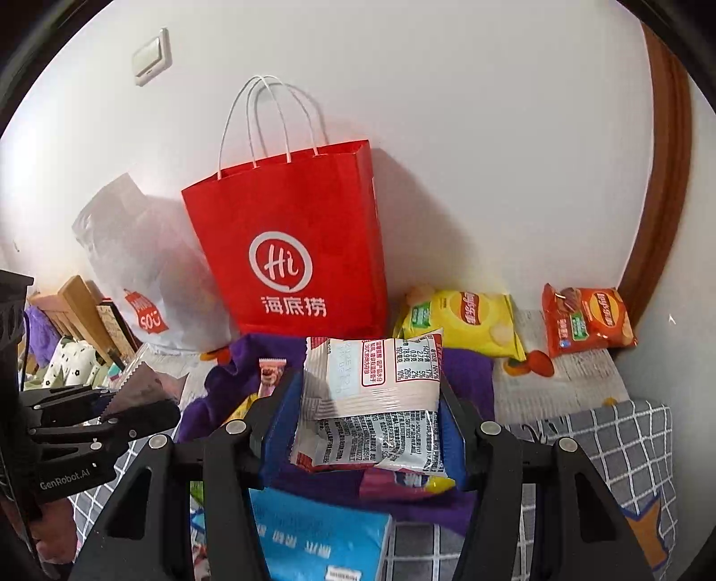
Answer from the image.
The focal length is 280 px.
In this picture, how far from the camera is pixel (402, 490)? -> 21.0 cm.
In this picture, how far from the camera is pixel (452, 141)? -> 28.5 cm.
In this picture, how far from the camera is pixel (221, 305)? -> 40.3 cm.
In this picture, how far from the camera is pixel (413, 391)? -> 9.2 cm.
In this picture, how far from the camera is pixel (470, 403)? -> 8.7 cm.
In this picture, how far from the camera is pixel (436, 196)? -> 33.8 cm.
